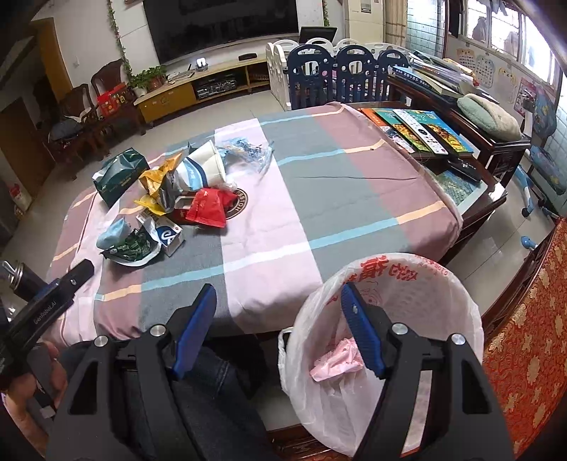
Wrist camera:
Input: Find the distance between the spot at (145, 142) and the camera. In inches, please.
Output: That's 68.6 inches.
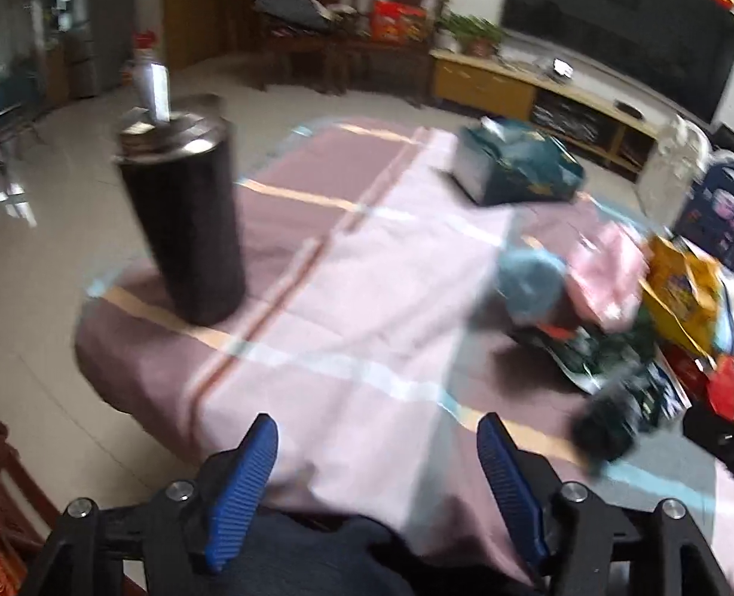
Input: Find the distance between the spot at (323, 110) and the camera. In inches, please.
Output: That's 77.7 inches.
